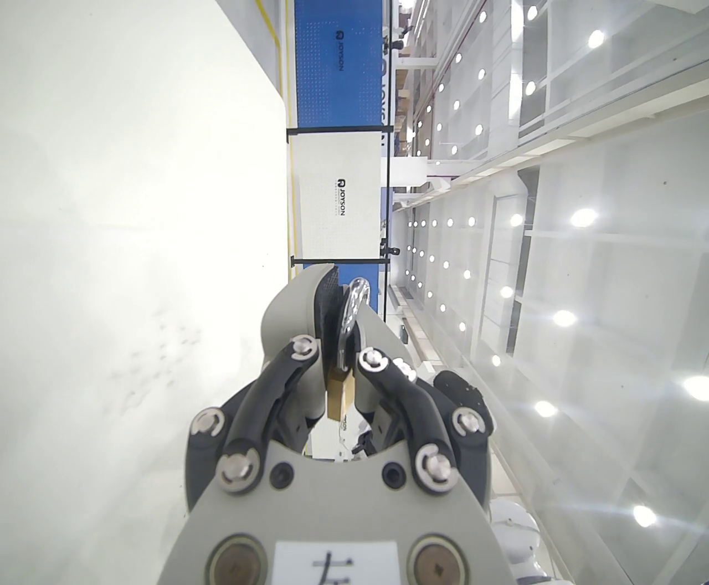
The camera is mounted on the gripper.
What's the as-the-crow-flies distance from the surface at (60, 256) to the surface at (292, 145)? Answer in m.

3.44 metres

Is the surface at (60, 256) less than 0.3 metres away from where the picture was taken?

yes

Can you measure the surface at (597, 44) to the surface at (83, 190)? Answer in m.

7.60 metres

The surface at (83, 190) is less than 0.3 metres from camera, true?

yes

how far the surface at (85, 122) from the surface at (494, 380)
Answer in m.

9.32 metres

